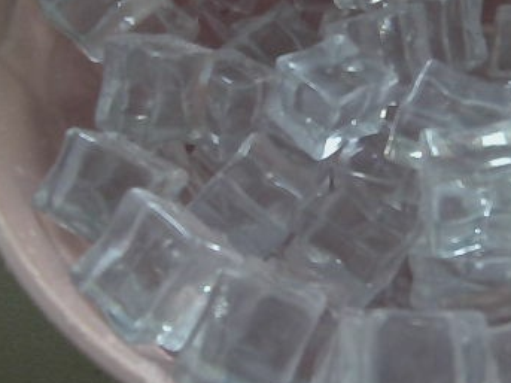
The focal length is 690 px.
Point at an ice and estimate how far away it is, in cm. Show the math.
Pixel: (97, 166)
Edges: (86, 237), (132, 145)
Size in pixels = √((132 − 86)² + (237 − 145)²) = 103 px
Actual size ≈ 2.5 cm
Depth = focal length × actual size / size in pixels = 690 × 2.5 / 103 = 16.7 cm
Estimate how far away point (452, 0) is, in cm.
21.1
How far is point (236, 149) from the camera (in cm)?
19.5
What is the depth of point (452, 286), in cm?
16.8
